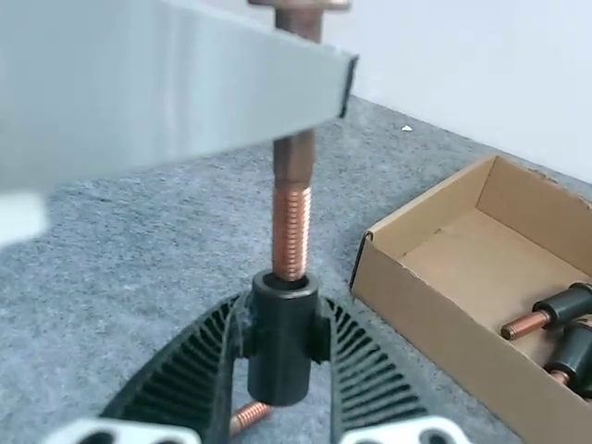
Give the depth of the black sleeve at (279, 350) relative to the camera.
11.2 centimeters
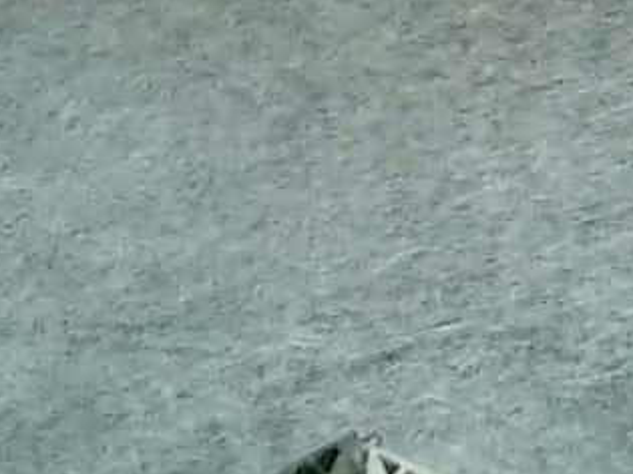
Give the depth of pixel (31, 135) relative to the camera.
30.1 centimeters
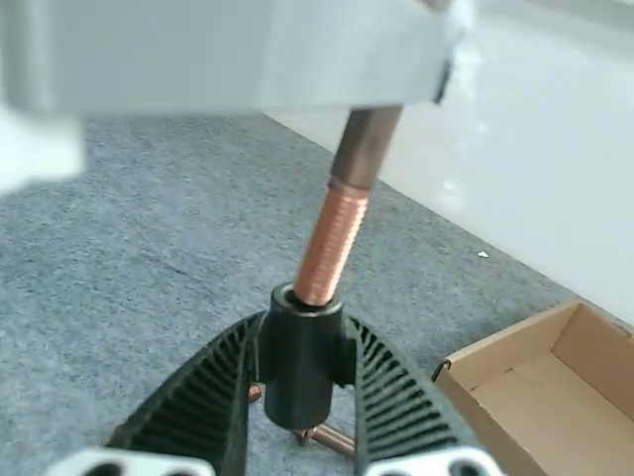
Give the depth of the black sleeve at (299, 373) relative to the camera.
11.2 centimeters
